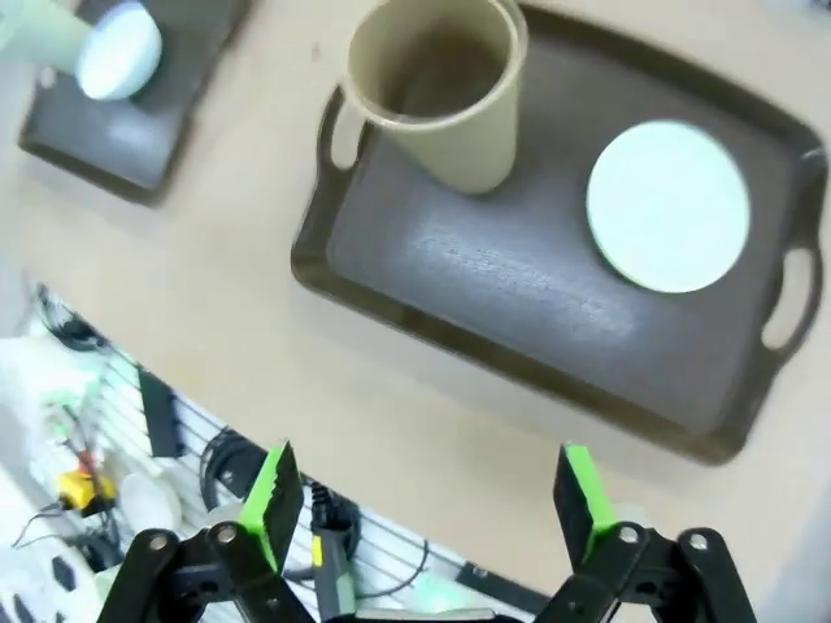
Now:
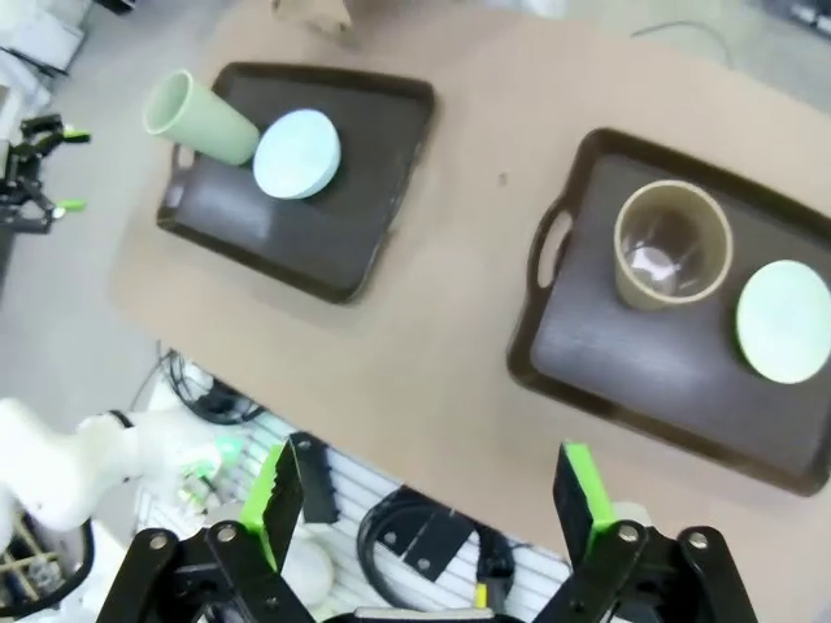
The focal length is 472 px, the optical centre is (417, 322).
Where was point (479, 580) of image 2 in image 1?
[314, 532]
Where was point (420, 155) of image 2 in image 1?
[236, 39]
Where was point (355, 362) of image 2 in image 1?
[156, 269]
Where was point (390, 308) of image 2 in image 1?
[189, 206]
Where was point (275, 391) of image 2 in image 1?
[94, 305]
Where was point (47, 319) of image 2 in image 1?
out of view
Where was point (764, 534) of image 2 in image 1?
[653, 512]
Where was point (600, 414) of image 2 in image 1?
[398, 326]
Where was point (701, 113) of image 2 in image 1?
out of view
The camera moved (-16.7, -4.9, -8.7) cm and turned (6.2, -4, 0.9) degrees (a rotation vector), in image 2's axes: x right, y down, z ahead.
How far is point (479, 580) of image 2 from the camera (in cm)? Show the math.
Match in image 1: (314, 532)
Lens distortion: too large to triangulate
Depth ≈ 57.8 cm
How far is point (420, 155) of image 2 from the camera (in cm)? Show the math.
Match in image 1: (236, 39)
Lens distortion: too large to triangulate
Depth ≈ 53.7 cm
